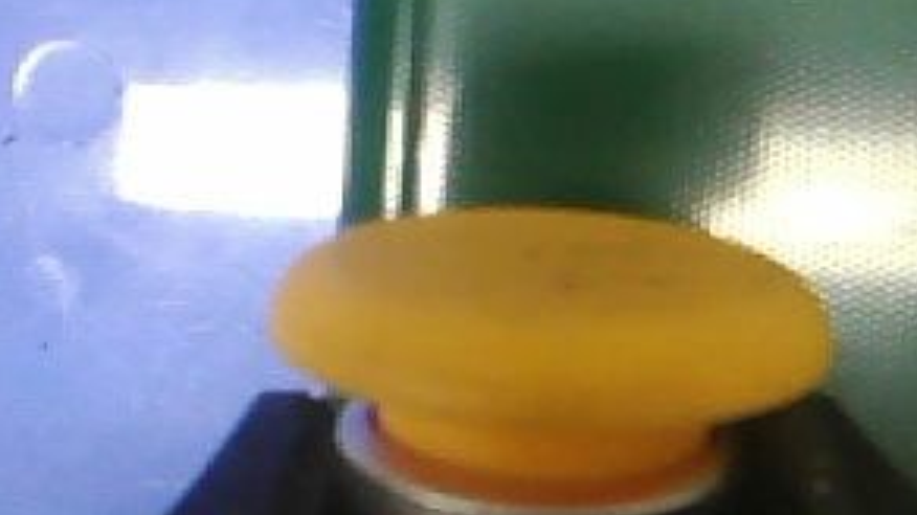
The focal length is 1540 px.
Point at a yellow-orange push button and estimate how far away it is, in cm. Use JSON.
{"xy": [544, 356], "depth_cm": 10.7}
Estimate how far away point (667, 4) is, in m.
0.17
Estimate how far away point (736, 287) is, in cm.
12.2
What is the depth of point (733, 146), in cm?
16.9
